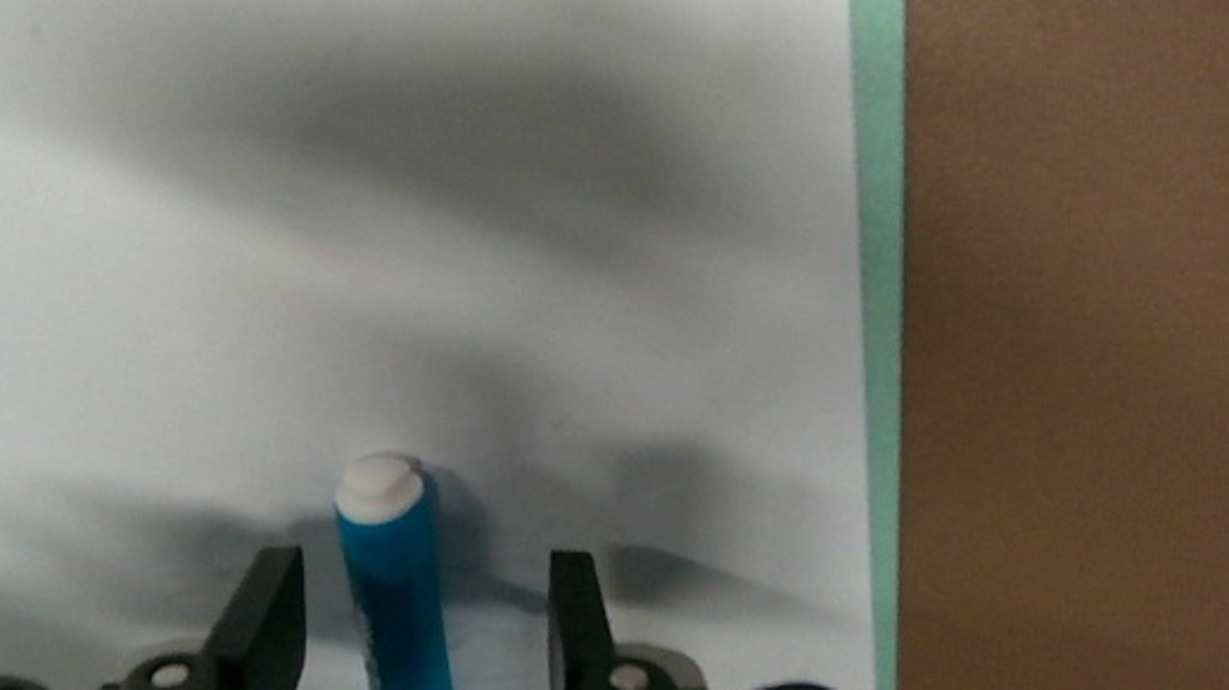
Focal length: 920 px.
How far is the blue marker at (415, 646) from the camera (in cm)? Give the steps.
Real size ≈ 1.5 cm
Edge pixels: (365, 652), (447, 643)
Apparent size = sqrt((447 - 365)^2 + (652 - 643)^2) = 82 px
Distance = focal length * real size / apparent size = 920 * 1.5 / 82 = 16.8 cm
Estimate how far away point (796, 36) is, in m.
0.14
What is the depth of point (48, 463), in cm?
16.6
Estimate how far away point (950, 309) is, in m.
0.15
